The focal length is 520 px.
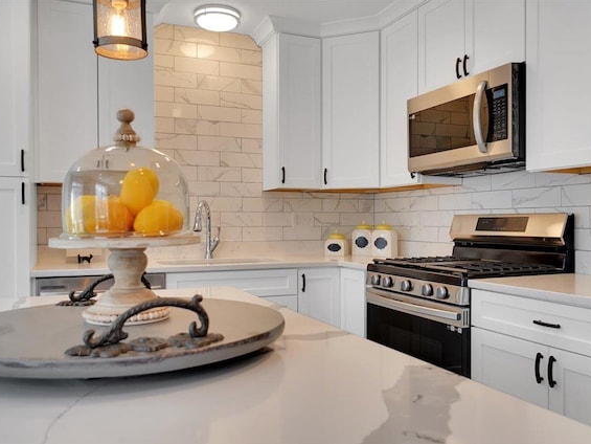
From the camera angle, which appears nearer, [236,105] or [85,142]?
[85,142]

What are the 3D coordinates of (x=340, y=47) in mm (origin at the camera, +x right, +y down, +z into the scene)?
(312, -1207, 3584)

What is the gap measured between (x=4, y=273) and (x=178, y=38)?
6.30 feet

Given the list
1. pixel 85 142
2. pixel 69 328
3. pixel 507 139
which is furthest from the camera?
pixel 85 142

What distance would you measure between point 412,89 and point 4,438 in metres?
2.96

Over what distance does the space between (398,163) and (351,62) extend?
82 centimetres

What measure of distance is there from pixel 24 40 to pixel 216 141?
1.35m

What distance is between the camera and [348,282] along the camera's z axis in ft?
10.8

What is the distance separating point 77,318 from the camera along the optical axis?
1.05 meters

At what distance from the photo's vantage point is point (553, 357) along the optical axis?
72.2 inches

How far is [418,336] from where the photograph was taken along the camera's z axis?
247 centimetres

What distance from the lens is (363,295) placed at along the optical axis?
10.3ft

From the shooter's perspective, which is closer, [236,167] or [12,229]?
[12,229]

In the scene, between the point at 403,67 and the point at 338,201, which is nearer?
the point at 403,67

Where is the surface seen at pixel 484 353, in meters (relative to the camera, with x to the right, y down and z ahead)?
(0.79, 0.55, 2.14)

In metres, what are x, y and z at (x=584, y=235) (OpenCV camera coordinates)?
(1.35, 0.06, 2.41)

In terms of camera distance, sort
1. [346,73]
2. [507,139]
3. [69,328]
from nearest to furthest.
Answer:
1. [69,328]
2. [507,139]
3. [346,73]

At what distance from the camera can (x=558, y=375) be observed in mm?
1824

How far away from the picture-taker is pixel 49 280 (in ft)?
9.00

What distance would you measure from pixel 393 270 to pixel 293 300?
2.67 ft

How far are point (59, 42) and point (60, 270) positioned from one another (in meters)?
1.30

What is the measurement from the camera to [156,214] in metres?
0.92

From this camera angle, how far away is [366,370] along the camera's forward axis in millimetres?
827
